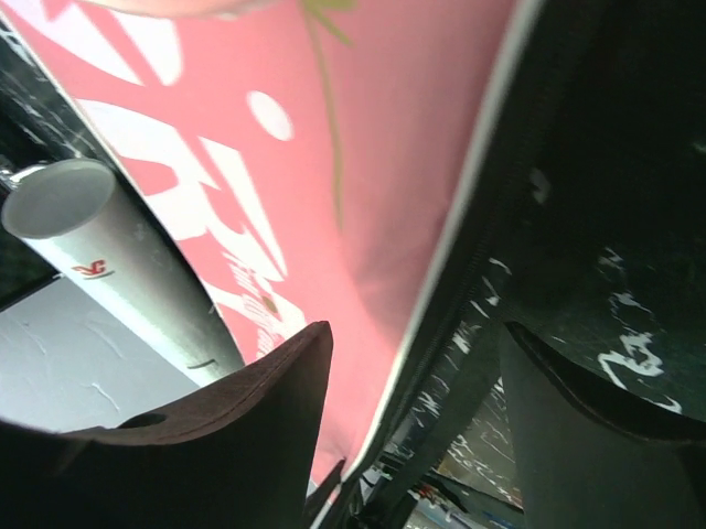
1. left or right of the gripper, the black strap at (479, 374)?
right
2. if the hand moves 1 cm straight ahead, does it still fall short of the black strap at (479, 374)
yes
